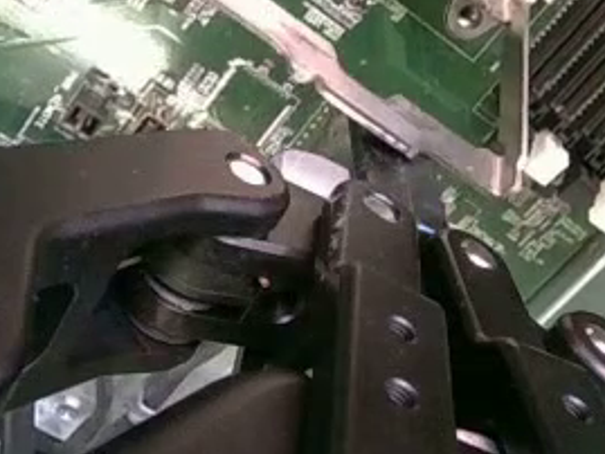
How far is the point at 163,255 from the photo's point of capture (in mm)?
111

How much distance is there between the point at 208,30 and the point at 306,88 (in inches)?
1.01

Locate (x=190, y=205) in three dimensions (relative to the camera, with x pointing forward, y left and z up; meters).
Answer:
(0.104, 0.013, 0.003)

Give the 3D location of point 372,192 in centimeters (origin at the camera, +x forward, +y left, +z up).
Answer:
(13.2, -1.0, 0.5)

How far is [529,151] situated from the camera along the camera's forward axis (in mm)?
194

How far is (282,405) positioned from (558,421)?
0.029 meters

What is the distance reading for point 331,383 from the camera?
82 mm

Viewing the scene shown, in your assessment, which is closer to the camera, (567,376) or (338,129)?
(567,376)

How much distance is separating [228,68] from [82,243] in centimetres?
11.3

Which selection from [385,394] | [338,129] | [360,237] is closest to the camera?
[385,394]

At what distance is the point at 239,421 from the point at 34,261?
0.078 feet

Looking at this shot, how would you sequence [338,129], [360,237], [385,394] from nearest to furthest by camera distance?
[385,394], [360,237], [338,129]

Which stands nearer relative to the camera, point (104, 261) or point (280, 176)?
point (104, 261)

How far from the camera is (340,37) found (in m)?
0.195

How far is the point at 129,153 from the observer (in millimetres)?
106

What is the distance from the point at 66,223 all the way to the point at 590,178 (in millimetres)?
138

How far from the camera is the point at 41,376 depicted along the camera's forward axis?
0.097 metres

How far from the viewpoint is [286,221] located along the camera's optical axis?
12.5cm

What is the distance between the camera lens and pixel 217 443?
0.077m

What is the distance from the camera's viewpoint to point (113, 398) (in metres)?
0.256

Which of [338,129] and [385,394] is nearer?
[385,394]

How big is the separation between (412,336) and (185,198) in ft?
0.100

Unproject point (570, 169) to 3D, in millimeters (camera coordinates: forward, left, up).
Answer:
(196, -59, 13)
